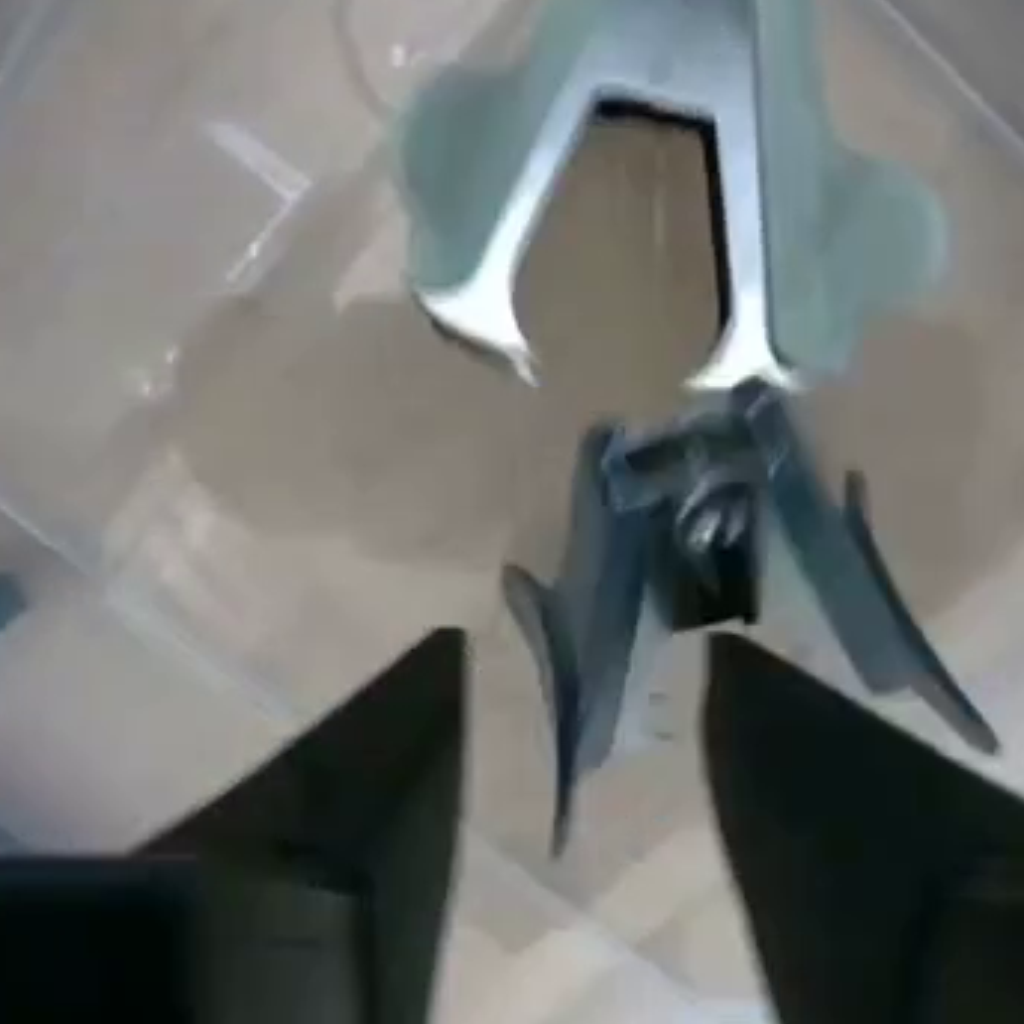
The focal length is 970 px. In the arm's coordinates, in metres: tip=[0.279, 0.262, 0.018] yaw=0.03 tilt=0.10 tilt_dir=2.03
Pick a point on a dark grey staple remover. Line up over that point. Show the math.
Dark grey staple remover: at (701, 540)
Where the gripper would land: (575, 619)
Error right in the picture ≈ 0.015 m
Error up in the picture ≈ 0.012 m
Picture right, in the arm's axes = (cos(yaw), sin(yaw)) = (cos(0.03), sin(0.03)) = (1.000, 0.030)
Picture up, in the arm's axes = (-sin(yaw), cos(yaw)) = (-0.030, 1.000)
Move = error right * picture right + error up * picture up = 0.015 * (1.000, 0.030) + 0.012 * (-0.030, 1.000) = (0.015, 0.012) m
Target = tip + move = (0.279, 0.262) + (0.015, 0.012) = (0.294, 0.274) m
Distance to move = sqrt(0.015^2 + 0.012^2) = 0.019 m
Lined up already (within 0.02 m)? 0.019 < 0.02, so yes
